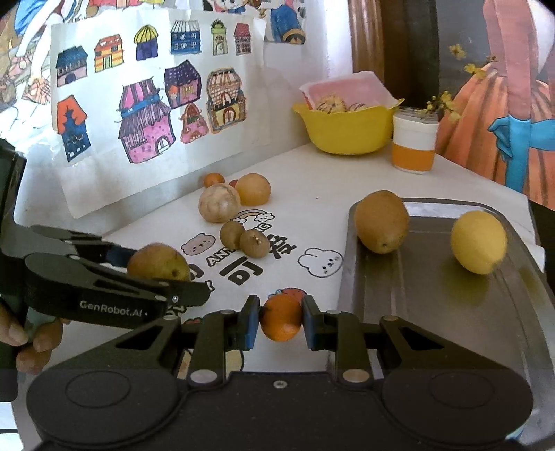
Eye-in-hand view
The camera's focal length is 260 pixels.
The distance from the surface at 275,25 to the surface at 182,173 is 346 millimeters.
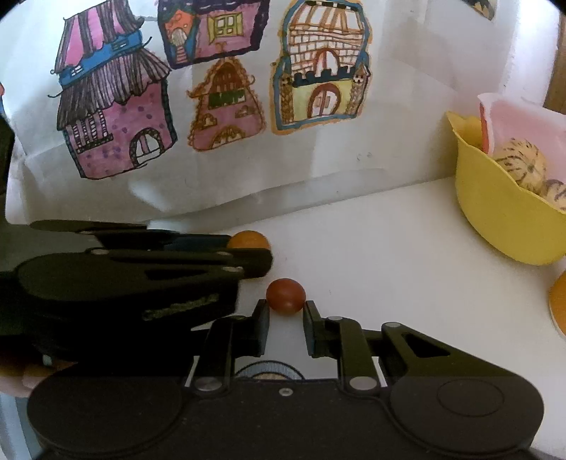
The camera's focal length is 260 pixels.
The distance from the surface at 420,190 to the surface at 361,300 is 177 millimeters.
